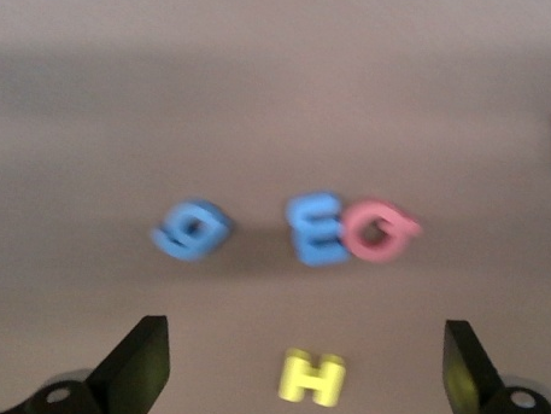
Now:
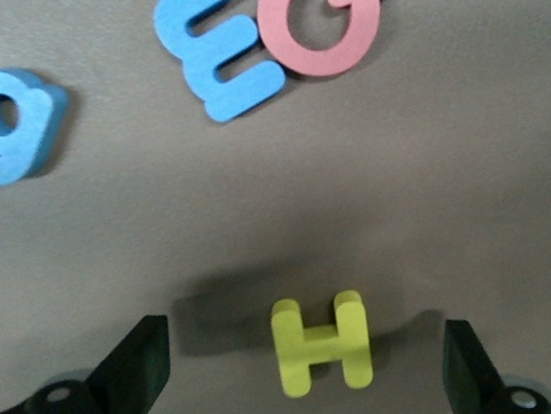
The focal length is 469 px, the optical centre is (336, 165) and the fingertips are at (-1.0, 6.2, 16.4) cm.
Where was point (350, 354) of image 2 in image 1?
[329, 390]
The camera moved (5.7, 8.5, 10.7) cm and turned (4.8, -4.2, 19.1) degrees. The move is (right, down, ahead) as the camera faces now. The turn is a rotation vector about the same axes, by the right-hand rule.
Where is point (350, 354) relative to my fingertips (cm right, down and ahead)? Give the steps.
In image 1: (329, 390)
Lens distortion: small
Without the rotation = (329, 390) rotated by (-4.8, 4.2, -19.1) degrees = (448, 425)
Shift in x = 448 - 350 = 98 px
Pixels from centre = 448 - 336 = 112 px
Depth = (focal length * move right - pixels from centre * move ahead) / shift = (469 * 5.7 - 112 * 10.7) / 98 = (2673.3 - 1198.4) / 98 = 1474.9 / 98 = 15.1 cm
Right of the camera = (x - centre x) * depth / focal length = (350 - 336) * 15.1 / 469 = 0.5 cm
Down from the camera = (y - centre y) * depth / focal length = (354 - 165) * 15.1 / 469 = 6.1 cm
From the fingertips = (right, down, depth) - fingertips = (0.5, 6.1, 15.1) - (-1.0, 6.2, 16.4) = (1.5, -0.1, -1.3) cm
Is that point where the fingertips would close? yes
